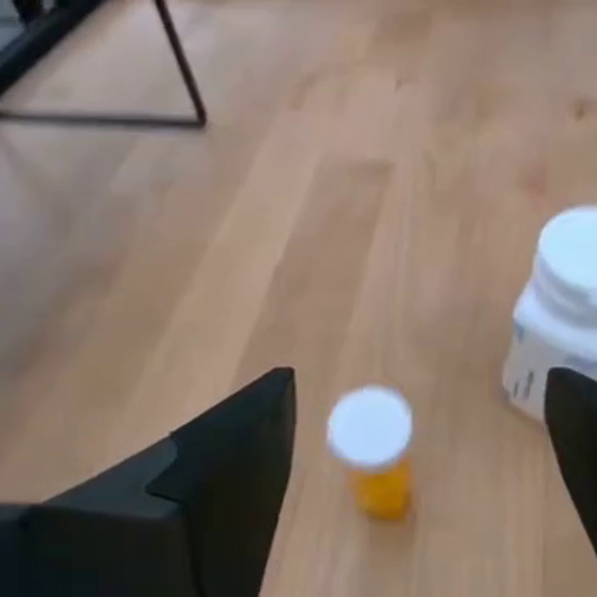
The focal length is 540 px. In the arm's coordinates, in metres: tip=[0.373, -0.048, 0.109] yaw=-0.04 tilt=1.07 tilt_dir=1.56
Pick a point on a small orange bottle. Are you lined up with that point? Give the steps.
Small orange bottle: pixel (372, 448)
Going straight down, the gripper lands at: (414, 563)
Error right in the image ≈ -0.012 m
Error up in the image ≈ 0.019 m
Image right, in the arm's axes = (cos(yaw), sin(yaw)) = (cos(-0.04), sin(-0.04)) = (0.999, -0.040)
Image up, in the arm's axes = (-sin(yaw), cos(yaw)) = (0.040, 0.999)
Move = error right × image right + error up × image up = -0.012 × (0.999, -0.040) + 0.019 × (0.040, 0.999) = (-0.011, 0.019) m
Target = tip + move = (0.373, -0.048) + (-0.011, 0.019) = (0.362, -0.029) m
Length of the move = √((-0.011)² + 0.019²) = 0.022 m
Lined up (within 0.02 m)? 0.022 ≥ 0.02, so no
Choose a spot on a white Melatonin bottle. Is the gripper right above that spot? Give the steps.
White Melatonin bottle: pixel (582, 310)
Going straight down, the gripper lands at: (414, 563)
Error right in the image ≈ 0.057 m
Error up in the image ≈ 0.053 m
Image right, in the arm's axes = (cos(yaw), sin(yaw)) = (cos(-0.04), sin(-0.04)) = (0.999, -0.040)
Image up, in the arm's axes = (-sin(yaw), cos(yaw)) = (0.040, 0.999)
Move = error right × image right + error up × image up = 0.057 × (0.999, -0.040) + 0.053 × (0.040, 0.999) = (0.059, 0.051) m
Target = tip + move = (0.373, -0.048) + (0.059, 0.051) = (0.432, 0.003) m
Length of the move = √(0.059² + 0.051²) = 0.078 m
Lined up (within 0.02 m)? 0.078 ≥ 0.02, so no
